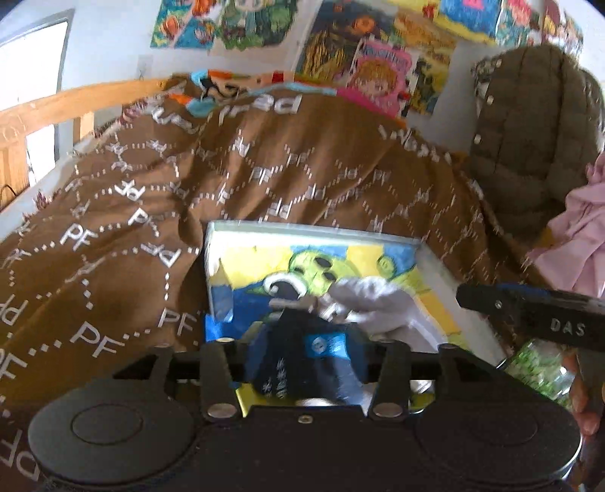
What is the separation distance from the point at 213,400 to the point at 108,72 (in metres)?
1.265

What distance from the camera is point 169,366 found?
78mm

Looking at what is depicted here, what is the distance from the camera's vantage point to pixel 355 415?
0.059 metres

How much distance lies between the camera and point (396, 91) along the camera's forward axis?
33.24 inches

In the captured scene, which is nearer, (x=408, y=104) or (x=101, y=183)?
(x=101, y=183)

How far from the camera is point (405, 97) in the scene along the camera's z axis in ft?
2.808

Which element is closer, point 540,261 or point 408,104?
point 540,261

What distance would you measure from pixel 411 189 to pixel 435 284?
0.674 ft

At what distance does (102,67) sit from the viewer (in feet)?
2.281

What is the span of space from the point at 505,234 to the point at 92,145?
0.843 m

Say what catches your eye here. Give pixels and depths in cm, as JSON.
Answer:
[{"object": "olive quilted jacket", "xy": [530, 143], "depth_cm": 55.4}, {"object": "dark navy cloth", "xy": [303, 359], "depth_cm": 21.7}]

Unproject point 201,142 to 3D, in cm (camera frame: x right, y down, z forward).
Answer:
(-18.6, -21.1, 44.8)

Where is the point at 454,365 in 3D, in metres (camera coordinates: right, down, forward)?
(0.048, 0.034, 0.078)

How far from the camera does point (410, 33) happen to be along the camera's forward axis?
2.334 ft

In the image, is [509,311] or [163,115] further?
[163,115]

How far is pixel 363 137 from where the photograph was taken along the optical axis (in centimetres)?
52.1

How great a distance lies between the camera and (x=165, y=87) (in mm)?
631

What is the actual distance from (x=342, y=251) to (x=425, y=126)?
0.822 metres
